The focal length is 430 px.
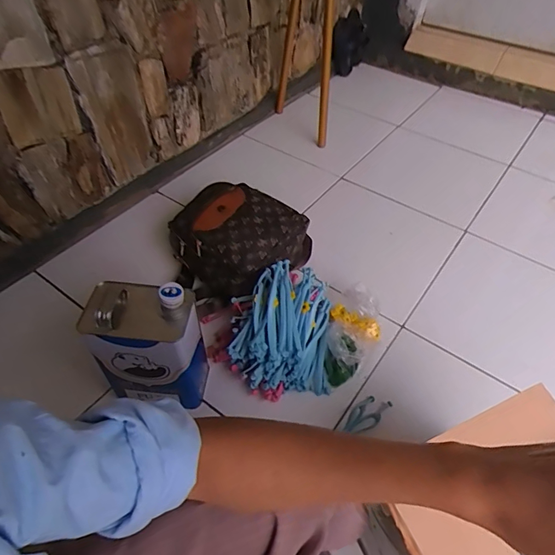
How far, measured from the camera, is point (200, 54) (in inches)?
43.65

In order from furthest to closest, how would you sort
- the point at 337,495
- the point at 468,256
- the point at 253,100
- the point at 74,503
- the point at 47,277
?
the point at 253,100 → the point at 468,256 → the point at 47,277 → the point at 337,495 → the point at 74,503

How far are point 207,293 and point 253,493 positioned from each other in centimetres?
66.5

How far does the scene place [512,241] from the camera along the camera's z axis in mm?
1267

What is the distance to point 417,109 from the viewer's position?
152.1cm

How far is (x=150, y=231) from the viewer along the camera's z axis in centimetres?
104.7

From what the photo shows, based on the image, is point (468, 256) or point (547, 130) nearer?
point (468, 256)

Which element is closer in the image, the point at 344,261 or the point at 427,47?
the point at 344,261

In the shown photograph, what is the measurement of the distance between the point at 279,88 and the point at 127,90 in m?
0.623

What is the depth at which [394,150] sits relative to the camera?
1345mm

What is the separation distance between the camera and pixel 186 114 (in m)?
1.152

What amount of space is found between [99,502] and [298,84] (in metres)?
1.492

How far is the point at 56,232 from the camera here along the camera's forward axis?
1.001 metres

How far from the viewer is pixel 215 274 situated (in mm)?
925

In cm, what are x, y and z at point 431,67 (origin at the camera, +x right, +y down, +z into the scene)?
(59.2, -80.8, 163.3)

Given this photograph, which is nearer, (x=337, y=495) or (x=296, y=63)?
(x=337, y=495)

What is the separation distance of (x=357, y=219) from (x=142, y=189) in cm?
58.5

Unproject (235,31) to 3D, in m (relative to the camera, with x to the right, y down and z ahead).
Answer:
(-0.116, -0.675, 1.168)

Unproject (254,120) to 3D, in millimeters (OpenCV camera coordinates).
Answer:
(-77, -516, 1400)

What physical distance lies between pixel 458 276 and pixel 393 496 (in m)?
0.872

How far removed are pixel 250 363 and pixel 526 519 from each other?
0.610 m

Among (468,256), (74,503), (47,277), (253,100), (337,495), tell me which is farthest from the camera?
(253,100)

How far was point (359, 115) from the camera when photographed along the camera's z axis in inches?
60.75
